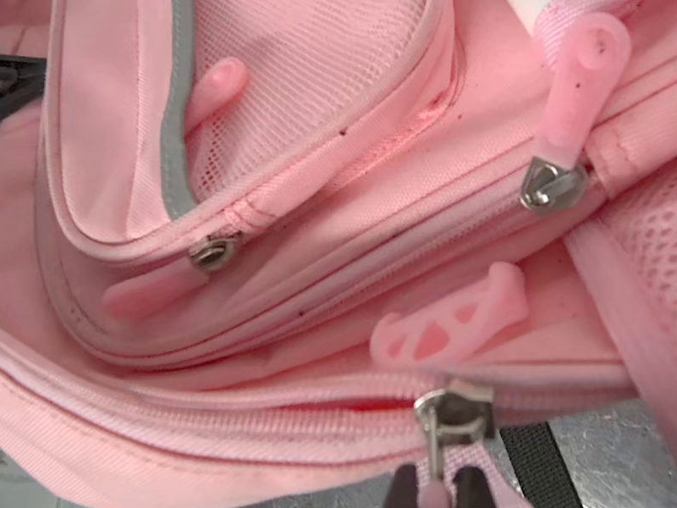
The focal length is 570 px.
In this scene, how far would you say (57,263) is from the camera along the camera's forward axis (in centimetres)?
19.9

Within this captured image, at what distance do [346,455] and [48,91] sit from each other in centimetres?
17.6

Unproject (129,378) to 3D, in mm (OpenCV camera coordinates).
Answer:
(-54, 30, 172)

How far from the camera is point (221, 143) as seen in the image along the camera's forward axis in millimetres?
166

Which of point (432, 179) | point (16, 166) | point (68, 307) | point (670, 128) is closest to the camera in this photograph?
point (670, 128)

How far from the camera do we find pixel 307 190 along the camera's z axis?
147mm

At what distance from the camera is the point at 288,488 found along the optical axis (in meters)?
0.13

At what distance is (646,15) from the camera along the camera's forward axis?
4.14 inches

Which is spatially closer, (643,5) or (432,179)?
(643,5)

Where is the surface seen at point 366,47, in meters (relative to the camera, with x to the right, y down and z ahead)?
(0.008, -0.049, 0.139)

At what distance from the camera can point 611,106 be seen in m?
0.11

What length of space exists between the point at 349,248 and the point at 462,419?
52 mm

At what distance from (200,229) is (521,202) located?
0.09m

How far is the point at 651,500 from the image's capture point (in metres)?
0.20

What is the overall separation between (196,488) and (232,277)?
48 mm

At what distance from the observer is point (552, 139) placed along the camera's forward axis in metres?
0.11

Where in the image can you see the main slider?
(452, 416)
